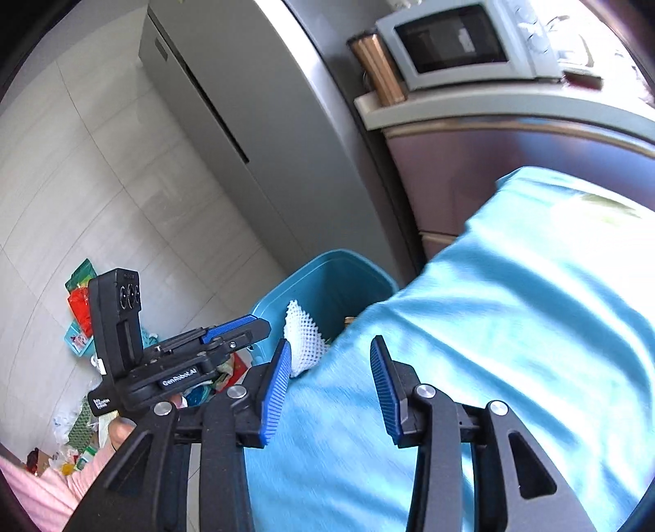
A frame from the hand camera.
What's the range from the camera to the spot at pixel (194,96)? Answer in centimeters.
68.7
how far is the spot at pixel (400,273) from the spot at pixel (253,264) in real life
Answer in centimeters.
94.1
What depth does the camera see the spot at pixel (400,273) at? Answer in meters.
0.803
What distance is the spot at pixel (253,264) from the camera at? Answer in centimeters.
144.7
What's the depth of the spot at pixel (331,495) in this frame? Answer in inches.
4.6
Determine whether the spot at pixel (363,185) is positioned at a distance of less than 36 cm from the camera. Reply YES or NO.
NO.
